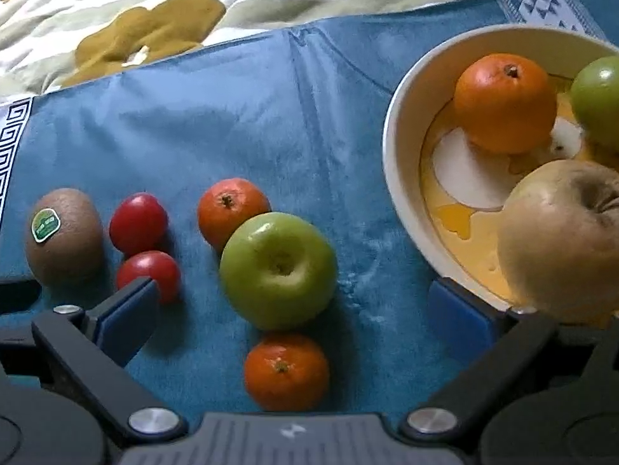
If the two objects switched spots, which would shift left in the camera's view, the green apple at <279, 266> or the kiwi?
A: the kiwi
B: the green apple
B
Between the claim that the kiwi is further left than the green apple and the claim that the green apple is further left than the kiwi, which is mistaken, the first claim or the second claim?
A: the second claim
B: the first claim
A
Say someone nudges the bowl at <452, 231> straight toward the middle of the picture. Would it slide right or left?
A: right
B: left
B
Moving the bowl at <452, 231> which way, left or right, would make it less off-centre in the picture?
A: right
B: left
B
